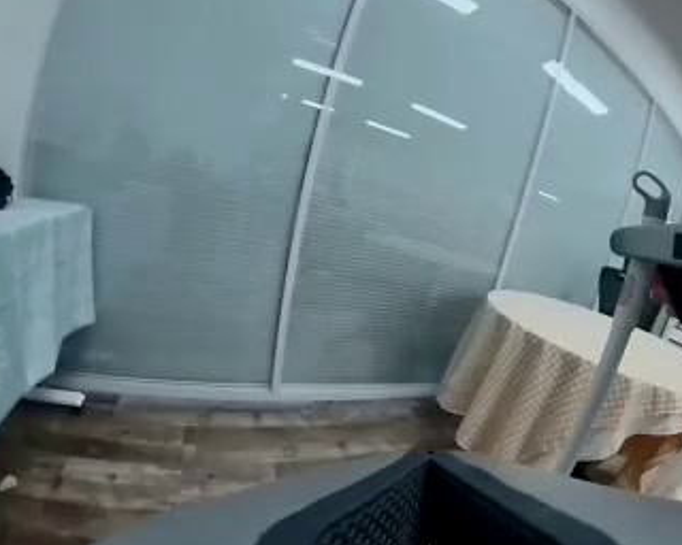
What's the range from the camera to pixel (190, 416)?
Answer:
1.26 metres
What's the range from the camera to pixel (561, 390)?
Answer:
0.70 metres
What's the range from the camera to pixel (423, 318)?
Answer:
1.56 metres
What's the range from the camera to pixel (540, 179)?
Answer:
1.49 metres
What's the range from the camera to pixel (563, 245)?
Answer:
1.67 metres
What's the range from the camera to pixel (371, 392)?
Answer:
1.58 metres
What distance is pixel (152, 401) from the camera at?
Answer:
1.28 metres
